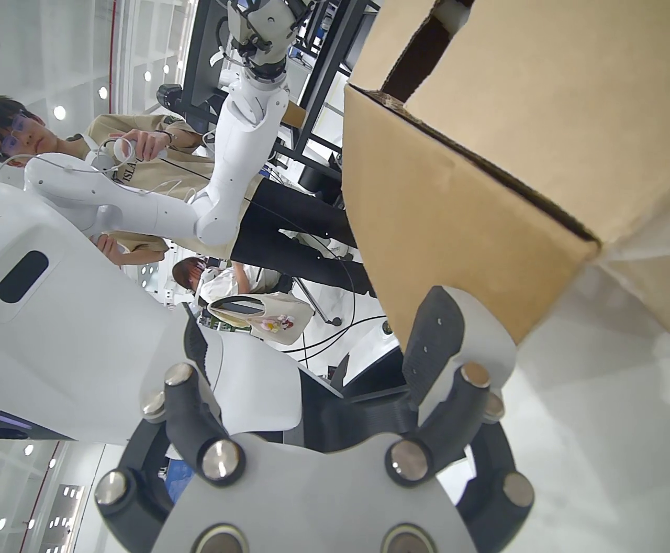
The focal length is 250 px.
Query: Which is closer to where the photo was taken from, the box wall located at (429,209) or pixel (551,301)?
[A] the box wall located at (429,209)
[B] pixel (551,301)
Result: B
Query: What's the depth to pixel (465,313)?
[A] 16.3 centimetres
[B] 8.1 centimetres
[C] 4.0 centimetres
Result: B
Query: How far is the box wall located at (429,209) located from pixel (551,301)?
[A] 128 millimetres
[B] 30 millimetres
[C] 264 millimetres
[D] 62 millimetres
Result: D
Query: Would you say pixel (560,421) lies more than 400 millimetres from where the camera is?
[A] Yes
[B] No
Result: B
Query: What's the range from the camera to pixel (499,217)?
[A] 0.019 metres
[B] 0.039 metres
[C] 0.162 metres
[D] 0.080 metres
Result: D
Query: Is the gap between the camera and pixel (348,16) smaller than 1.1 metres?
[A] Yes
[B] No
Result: A
